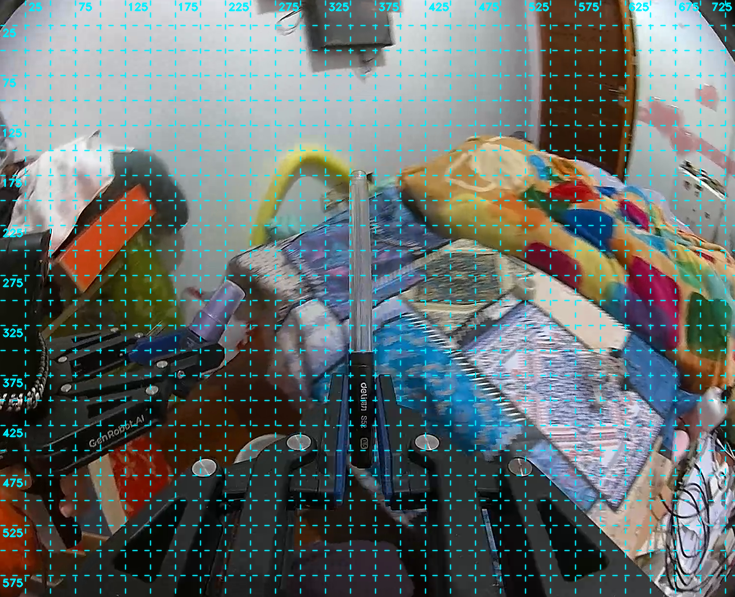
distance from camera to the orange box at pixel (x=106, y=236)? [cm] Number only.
44.5
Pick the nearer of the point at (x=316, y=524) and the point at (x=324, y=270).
point at (x=324, y=270)
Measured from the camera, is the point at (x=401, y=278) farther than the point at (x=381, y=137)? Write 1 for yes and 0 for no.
0
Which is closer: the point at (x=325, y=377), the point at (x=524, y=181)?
point at (x=325, y=377)
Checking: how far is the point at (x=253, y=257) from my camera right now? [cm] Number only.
61.1
